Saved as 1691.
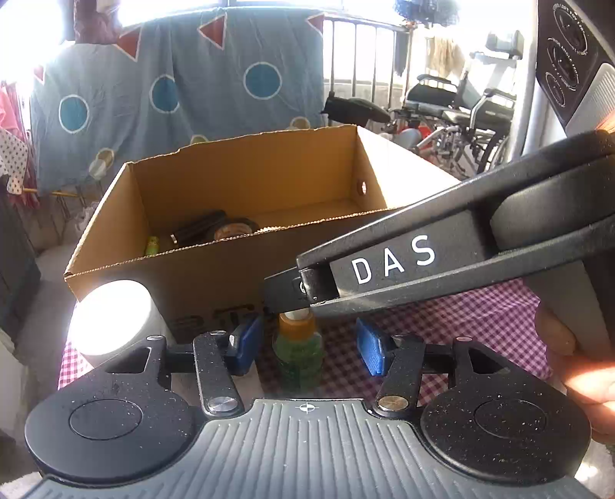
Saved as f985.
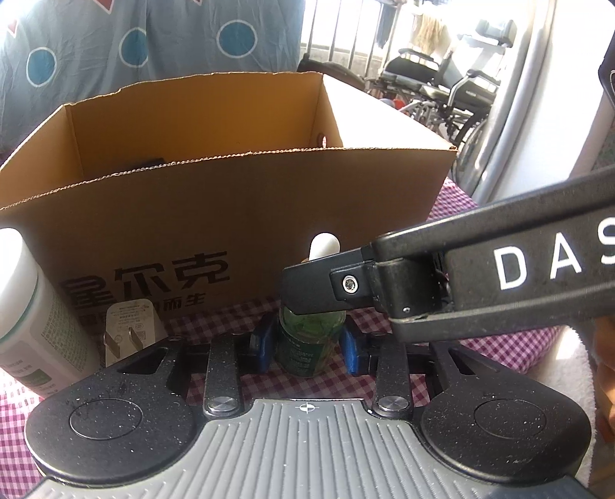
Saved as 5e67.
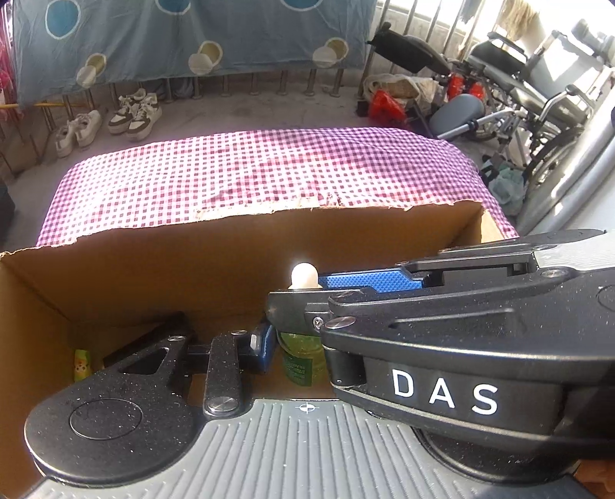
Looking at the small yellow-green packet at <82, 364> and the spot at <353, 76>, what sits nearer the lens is the small yellow-green packet at <82, 364>.
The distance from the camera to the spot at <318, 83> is 1.253 m.
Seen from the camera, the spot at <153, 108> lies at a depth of 0.958 m.
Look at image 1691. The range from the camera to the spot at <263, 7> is 1.026 m.
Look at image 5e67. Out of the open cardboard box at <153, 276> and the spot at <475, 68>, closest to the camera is the open cardboard box at <153, 276>.
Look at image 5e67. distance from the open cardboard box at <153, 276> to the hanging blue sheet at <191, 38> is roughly 1.208 m
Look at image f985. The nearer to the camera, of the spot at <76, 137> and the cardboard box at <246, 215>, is the cardboard box at <246, 215>.
